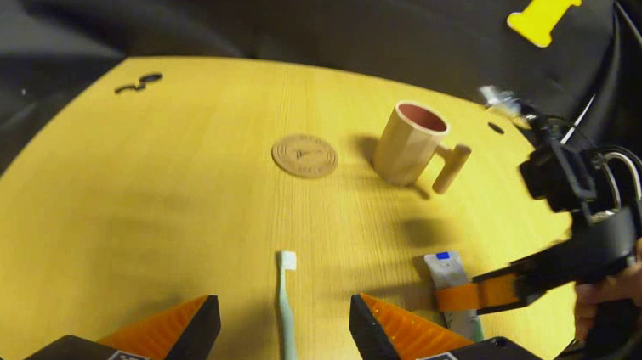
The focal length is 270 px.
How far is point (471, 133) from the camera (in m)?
0.514
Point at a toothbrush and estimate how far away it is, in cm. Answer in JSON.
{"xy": [286, 256], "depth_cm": 25.0}
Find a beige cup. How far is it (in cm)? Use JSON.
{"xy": [415, 129], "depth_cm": 27.9}
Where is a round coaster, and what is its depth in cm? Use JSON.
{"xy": [306, 157], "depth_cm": 36.5}
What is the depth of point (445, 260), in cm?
23.6
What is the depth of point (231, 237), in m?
0.263
